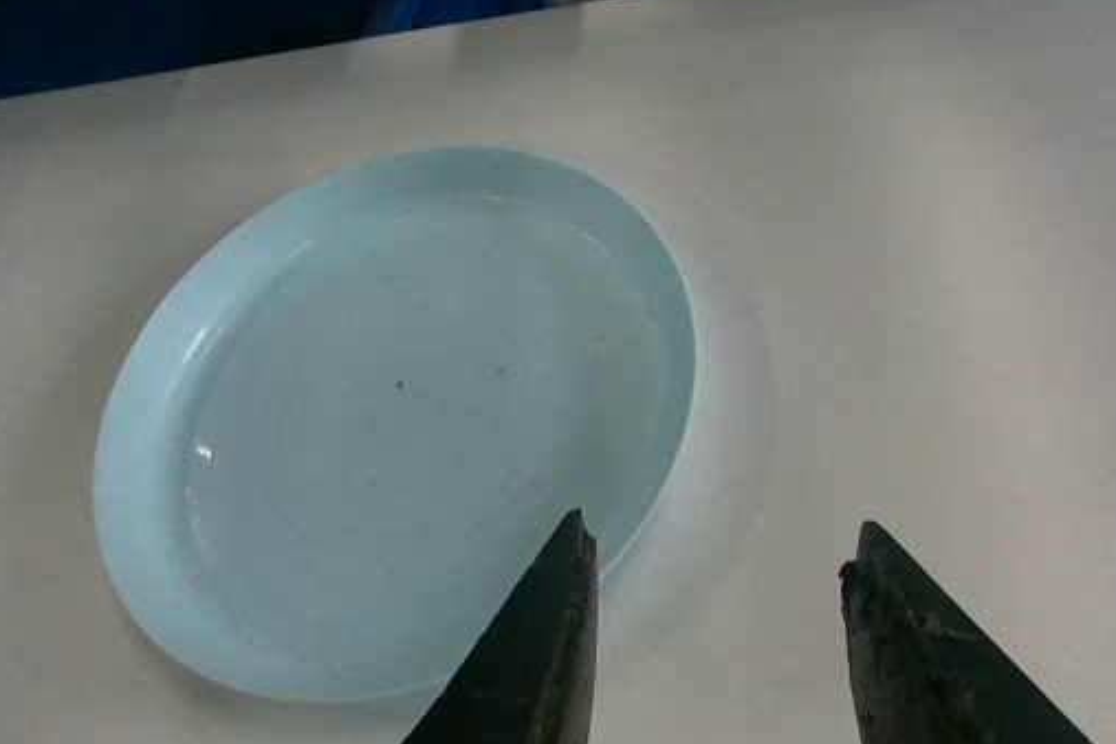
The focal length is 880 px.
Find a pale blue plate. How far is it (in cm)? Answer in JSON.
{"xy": [434, 355], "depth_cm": 28.8}
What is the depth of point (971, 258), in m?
0.28
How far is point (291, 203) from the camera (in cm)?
31.2
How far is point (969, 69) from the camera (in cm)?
33.1
